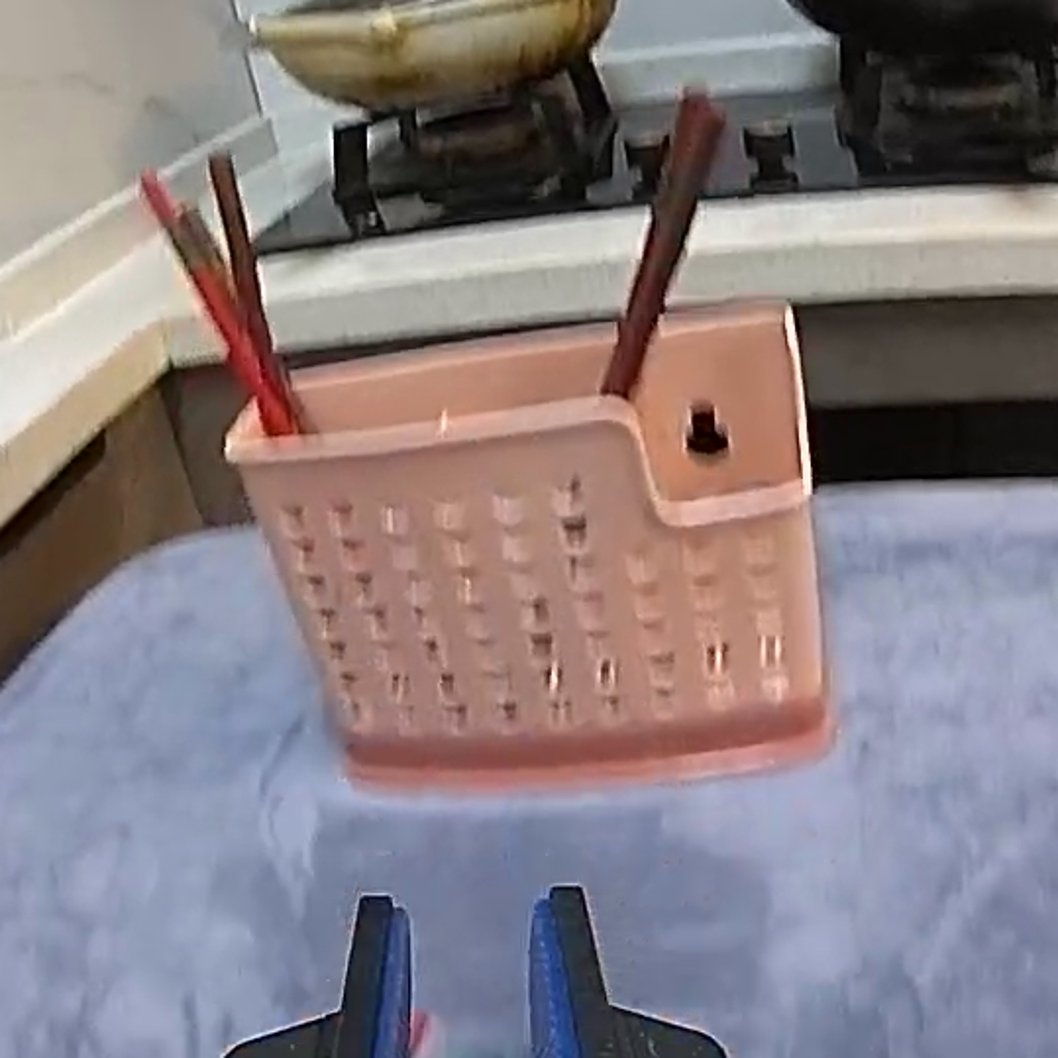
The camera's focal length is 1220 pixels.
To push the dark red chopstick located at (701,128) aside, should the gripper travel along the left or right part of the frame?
right

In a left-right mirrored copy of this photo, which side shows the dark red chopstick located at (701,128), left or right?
left

